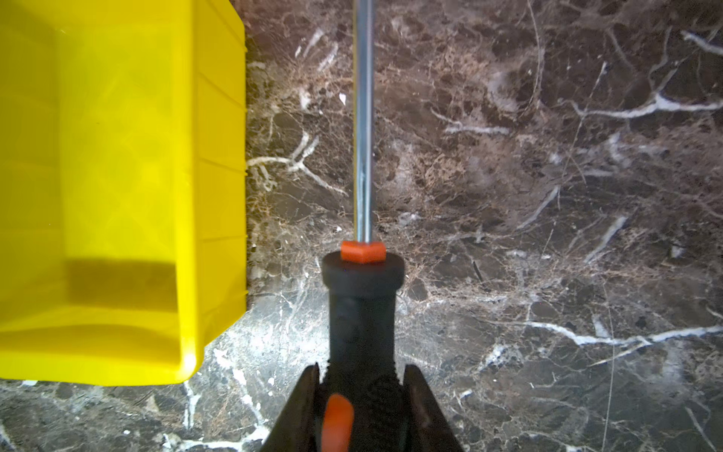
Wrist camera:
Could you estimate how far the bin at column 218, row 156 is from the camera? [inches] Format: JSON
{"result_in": 6.5}
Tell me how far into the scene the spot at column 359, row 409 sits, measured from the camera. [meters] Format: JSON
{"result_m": 0.071}
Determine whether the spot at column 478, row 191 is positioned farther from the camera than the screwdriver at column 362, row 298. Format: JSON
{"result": true}
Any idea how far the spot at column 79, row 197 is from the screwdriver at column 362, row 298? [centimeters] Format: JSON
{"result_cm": 27.7}
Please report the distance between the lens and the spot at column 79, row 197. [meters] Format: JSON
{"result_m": 0.212}
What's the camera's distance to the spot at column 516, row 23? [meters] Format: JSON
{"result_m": 0.187}
